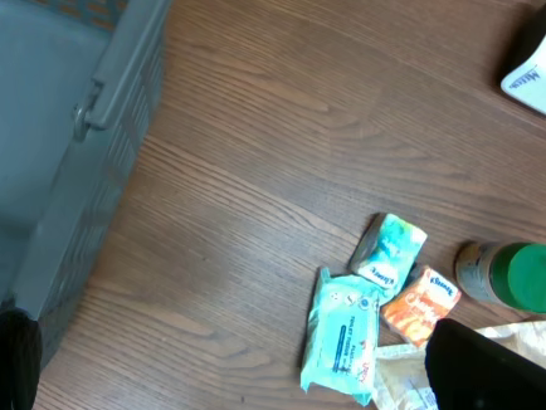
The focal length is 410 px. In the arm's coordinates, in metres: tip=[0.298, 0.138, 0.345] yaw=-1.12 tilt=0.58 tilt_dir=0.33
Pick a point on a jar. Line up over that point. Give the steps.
Jar: pixel (515, 274)
Spot straight below the gripper: (202, 263)
Error right in the image ≈ 0.292 m
Error up in the image ≈ -0.005 m
Image right, in the arm's axes = (cos(yaw), sin(yaw)) = (cos(-1.12), sin(-1.12)) = (0.436, -0.900)
Image up, in the arm's axes = (-sin(yaw), cos(yaw)) = (0.900, 0.436)
Move = error right · image right + error up · image up = 0.292 · (0.436, -0.900) + (-0.005) · (0.900, 0.436) = (0.123, -0.265) m
New position = tip + move = (0.298, 0.138) + (0.123, -0.265) = (0.421, -0.127) m
Distance to move = √(0.123² + (-0.265)²) = 0.292 m
Lined up to begin with (within 0.02 m)? 0.292 ≥ 0.02, so no
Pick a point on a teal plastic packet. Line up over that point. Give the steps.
Teal plastic packet: pixel (342, 321)
Spot straight below the gripper: (202, 263)
Error right in the image ≈ 0.148 m
Error up in the image ≈ -0.058 m
Image right, in the arm's axes = (cos(yaw), sin(yaw)) = (cos(-1.12), sin(-1.12)) = (0.436, -0.900)
Image up, in the arm's axes = (-sin(yaw), cos(yaw)) = (0.900, 0.436)
Move = error right · image right + error up · image up = 0.148 · (0.436, -0.900) + (-0.058) · (0.900, 0.436) = (0.012, -0.158) m
New position = tip + move = (0.298, 0.138) + (0.012, -0.158) = (0.310, -0.020) m
Distance to move = √(0.012² + (-0.158)²) = 0.158 m
Lined up to begin with (within 0.02 m)? 0.158 ≥ 0.02, so no
